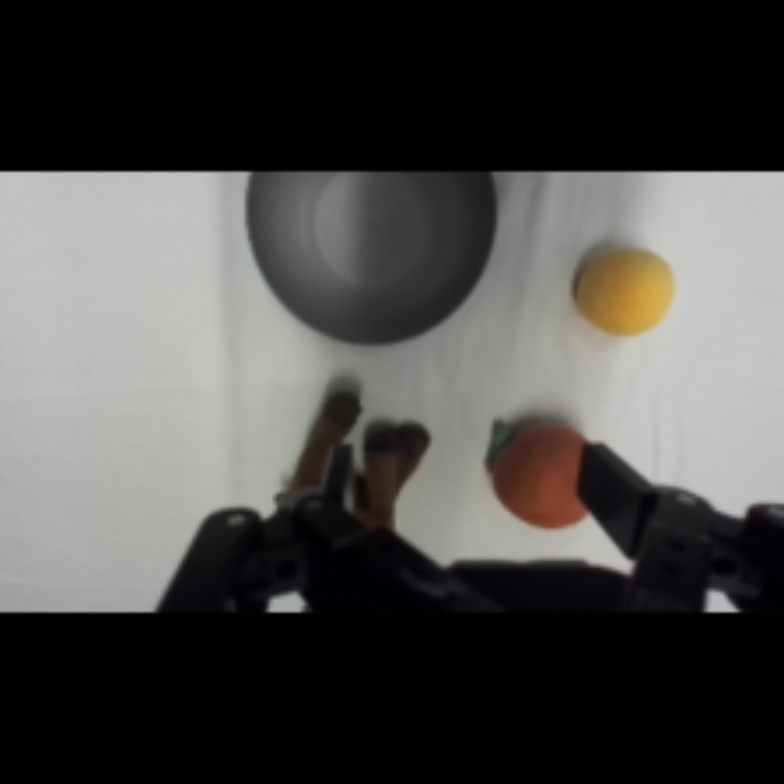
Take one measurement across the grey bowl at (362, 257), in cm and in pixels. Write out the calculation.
Actual size ≈ 18.9 cm
Edge pixels: (257, 257), (488, 257)
Size in pixels = 488 − 257 = 231 px
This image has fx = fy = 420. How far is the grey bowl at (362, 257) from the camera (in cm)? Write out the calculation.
Depth = focal length × actual size ÷ size in pixels = 420 × 18.9 ÷ 231 = 34.4 cm
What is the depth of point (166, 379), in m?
0.390
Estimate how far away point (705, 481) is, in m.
0.433
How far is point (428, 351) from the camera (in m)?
0.387
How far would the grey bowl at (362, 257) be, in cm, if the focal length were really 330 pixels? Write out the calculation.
Depth = focal length × actual size ÷ size in pixels = 330 × 18.9 ÷ 231 = 27.0 cm
